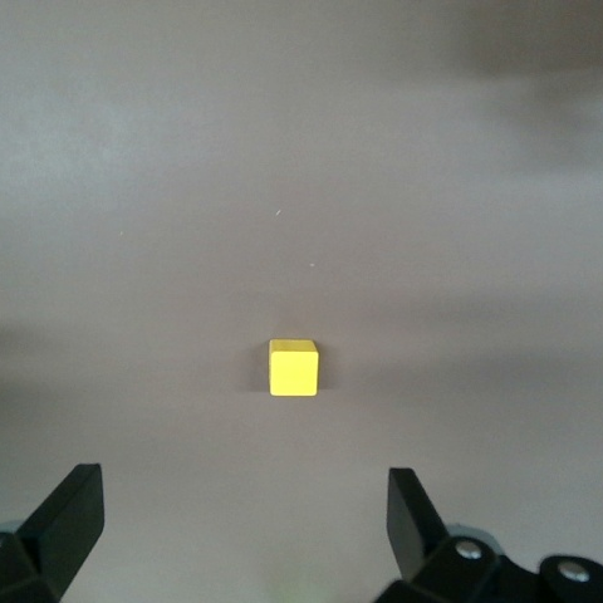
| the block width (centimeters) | 5 |
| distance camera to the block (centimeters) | 52 |
